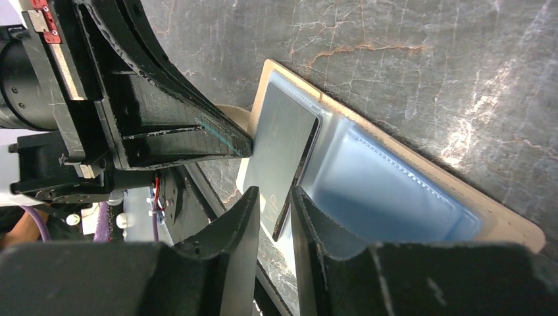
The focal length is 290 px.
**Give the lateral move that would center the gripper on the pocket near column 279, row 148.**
right 0.2 cm

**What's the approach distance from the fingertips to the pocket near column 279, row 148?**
3.1 cm

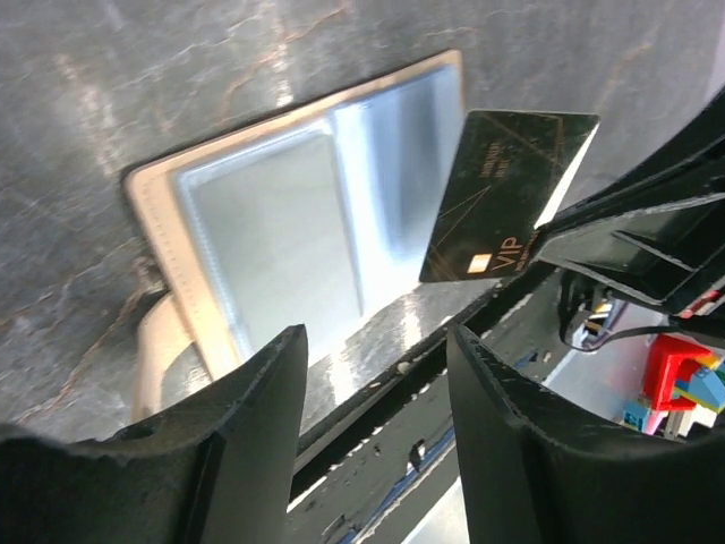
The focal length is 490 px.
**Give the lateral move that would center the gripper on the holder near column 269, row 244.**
left 3.8 cm

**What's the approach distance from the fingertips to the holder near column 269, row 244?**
3.8 cm

